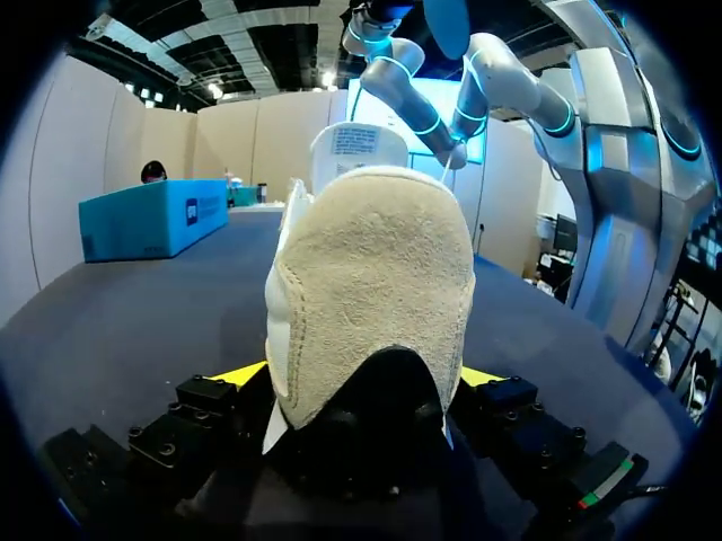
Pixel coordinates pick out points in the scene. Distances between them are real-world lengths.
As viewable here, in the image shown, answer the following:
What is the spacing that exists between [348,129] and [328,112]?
2292 mm

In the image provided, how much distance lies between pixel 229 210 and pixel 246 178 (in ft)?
2.345

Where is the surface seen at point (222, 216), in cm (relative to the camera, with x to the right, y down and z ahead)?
(-40.1, -17.5, 60.8)

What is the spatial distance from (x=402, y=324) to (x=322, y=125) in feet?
7.880

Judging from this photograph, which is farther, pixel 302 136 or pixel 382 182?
pixel 302 136

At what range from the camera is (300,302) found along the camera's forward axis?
0.053 meters

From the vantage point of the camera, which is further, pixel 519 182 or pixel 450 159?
pixel 519 182

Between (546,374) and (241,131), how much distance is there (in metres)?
2.744

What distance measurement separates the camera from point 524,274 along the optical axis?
2.435 m

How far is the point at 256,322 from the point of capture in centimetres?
19.8

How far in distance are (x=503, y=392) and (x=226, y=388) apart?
95 mm

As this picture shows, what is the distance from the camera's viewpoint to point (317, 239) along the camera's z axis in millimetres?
52

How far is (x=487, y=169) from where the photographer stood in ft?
6.682

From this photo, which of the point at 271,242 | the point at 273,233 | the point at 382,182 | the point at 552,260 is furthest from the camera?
the point at 552,260

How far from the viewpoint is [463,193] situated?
2.155m

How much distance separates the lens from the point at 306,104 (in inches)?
72.93

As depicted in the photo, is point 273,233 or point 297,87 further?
point 297,87

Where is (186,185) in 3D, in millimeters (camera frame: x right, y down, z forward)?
(-340, -180, 357)

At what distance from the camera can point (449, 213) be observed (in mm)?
52

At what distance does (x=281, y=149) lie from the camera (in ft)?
6.599

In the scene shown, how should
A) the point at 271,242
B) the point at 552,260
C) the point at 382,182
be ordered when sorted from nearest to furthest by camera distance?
the point at 382,182 < the point at 271,242 < the point at 552,260

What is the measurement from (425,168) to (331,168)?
2.205m

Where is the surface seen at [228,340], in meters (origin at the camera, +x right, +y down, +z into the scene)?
(-0.105, 0.052, 0.167)
